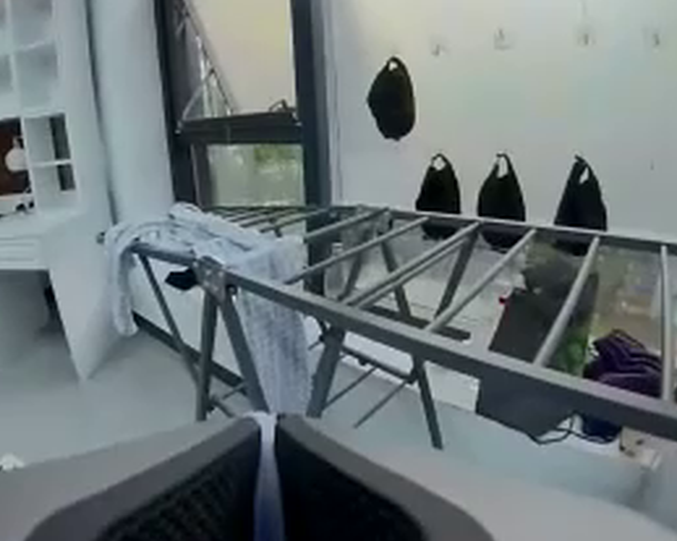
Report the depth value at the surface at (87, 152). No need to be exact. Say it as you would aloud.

One hundred sixty-five centimetres

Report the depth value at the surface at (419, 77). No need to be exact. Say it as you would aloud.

One hundred fourteen centimetres

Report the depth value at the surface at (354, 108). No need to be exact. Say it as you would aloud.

One hundred thirty-one centimetres

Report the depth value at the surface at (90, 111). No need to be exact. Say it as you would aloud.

One hundred sixty-five centimetres

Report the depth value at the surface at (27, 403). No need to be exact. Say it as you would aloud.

One hundred forty-two centimetres

